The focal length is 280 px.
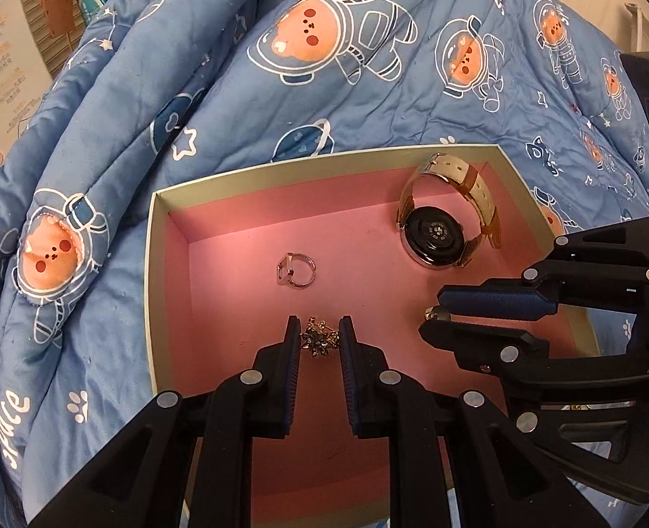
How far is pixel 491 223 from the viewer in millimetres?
117

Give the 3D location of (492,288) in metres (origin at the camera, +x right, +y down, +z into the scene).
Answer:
(0.075, 0.012, 0.107)

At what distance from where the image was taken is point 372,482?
103 mm

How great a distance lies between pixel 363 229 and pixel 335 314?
2.11 inches

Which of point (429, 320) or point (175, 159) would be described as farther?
point (175, 159)

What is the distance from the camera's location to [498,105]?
20.1 cm

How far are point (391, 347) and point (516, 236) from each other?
0.10 m

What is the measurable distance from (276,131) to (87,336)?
0.574 feet

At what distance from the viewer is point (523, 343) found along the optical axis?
79 millimetres

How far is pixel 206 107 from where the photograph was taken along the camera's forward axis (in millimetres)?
138

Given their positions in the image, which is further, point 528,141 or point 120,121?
point 528,141

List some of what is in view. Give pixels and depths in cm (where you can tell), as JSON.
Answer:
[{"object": "dark star-shaped earring", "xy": [318, 343], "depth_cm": 12.6}, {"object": "pink-lined box", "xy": [152, 277], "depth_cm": 9.3}, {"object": "silver ring", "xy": [296, 270]}, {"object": "tan strap", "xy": [483, 198], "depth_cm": 11.2}, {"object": "blue quilt", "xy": [318, 74], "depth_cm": 14.1}]

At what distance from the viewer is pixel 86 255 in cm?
11.0

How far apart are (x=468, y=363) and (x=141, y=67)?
0.686 feet

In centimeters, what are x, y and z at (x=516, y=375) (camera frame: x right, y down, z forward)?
(6.4, 3.8, 7.1)

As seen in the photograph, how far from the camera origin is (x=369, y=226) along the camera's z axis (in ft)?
0.53

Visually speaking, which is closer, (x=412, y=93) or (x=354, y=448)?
(x=354, y=448)

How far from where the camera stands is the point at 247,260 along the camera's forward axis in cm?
14.8
